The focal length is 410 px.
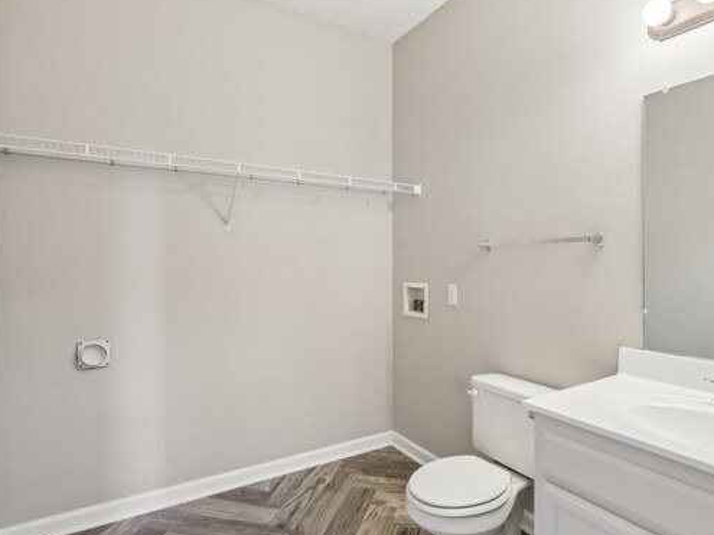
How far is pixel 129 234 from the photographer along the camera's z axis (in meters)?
2.14

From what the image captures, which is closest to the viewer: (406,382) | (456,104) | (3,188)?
(3,188)

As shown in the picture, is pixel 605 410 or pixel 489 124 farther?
pixel 489 124

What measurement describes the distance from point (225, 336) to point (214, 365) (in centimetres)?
16

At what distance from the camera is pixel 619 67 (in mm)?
1525

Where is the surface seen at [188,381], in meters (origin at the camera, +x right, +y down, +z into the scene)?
(-0.89, 0.60, 2.31)

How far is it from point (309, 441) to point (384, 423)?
21.6 inches

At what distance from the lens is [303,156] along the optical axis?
8.41ft

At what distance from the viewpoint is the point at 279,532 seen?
204cm

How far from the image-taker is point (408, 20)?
8.43 feet

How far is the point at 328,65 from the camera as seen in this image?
2.64m

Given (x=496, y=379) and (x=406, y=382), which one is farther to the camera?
(x=406, y=382)

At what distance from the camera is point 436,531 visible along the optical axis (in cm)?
150

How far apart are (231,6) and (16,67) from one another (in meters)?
1.08

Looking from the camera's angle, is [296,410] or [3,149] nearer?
[3,149]

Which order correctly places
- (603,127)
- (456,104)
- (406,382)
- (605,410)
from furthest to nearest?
(406,382)
(456,104)
(603,127)
(605,410)

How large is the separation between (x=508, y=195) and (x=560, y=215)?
31 centimetres

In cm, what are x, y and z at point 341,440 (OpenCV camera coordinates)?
(-9, 111, 274)

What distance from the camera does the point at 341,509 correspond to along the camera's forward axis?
219 centimetres

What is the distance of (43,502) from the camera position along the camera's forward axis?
80.1 inches

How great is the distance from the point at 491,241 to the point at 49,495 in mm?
2399

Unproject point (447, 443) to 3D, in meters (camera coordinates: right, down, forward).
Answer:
(0.54, 1.02, 2.43)

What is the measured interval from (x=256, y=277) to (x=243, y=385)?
617 mm
